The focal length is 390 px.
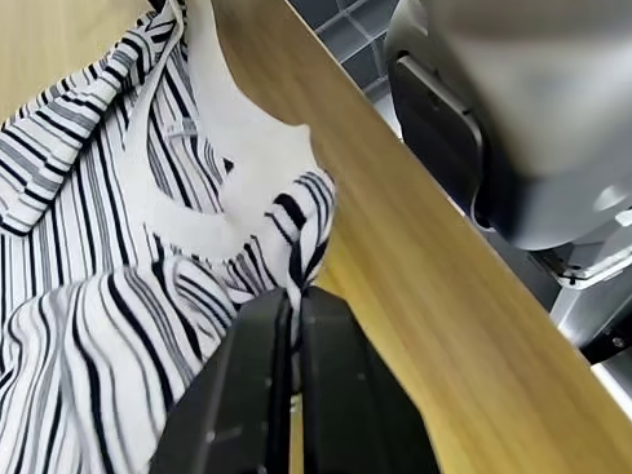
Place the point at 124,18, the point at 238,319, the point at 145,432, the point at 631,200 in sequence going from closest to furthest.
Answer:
1. the point at 238,319
2. the point at 145,432
3. the point at 631,200
4. the point at 124,18

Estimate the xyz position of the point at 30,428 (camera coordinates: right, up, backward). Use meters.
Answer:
(-0.088, -0.059, -0.113)

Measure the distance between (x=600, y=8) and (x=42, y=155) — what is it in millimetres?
226

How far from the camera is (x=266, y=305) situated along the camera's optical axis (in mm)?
81

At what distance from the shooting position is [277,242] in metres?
0.11

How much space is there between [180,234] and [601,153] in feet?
0.46

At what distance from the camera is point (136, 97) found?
191mm

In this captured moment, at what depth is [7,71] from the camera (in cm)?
28.6

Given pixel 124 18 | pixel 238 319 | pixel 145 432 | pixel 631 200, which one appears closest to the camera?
pixel 238 319

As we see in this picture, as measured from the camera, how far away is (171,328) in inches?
4.48

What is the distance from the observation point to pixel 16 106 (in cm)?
25.1

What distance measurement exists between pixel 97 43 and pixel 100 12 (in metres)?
0.04

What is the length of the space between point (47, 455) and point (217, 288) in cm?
7.0

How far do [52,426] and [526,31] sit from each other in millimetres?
179

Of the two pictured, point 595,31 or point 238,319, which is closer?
point 238,319

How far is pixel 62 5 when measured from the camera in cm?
30.3

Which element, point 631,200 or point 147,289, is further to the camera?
point 631,200

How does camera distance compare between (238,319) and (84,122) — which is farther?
(84,122)

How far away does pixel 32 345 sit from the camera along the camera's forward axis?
0.13 metres

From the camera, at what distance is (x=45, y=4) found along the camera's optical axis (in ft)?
1.04

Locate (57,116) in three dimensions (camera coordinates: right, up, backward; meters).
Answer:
(-0.135, 0.063, -0.198)

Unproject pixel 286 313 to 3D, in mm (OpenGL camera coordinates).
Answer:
(-6, -16, -80)

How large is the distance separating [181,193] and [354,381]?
4.36 inches
